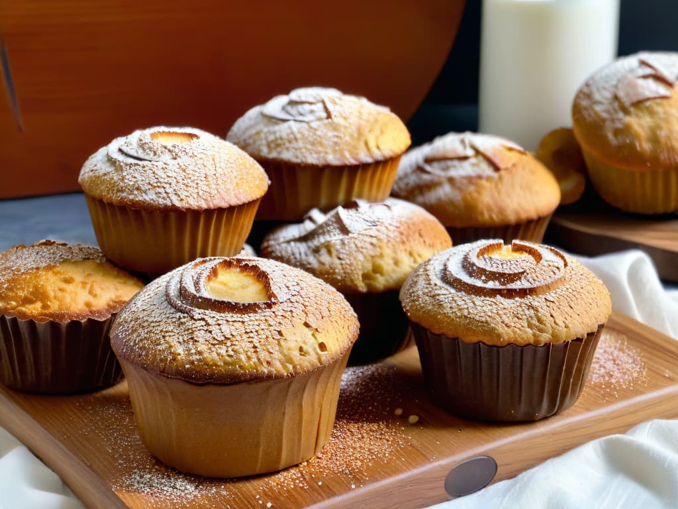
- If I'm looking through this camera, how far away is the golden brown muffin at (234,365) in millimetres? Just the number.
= 389
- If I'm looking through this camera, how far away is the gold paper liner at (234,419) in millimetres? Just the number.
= 398
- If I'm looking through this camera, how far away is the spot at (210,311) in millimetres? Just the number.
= 402
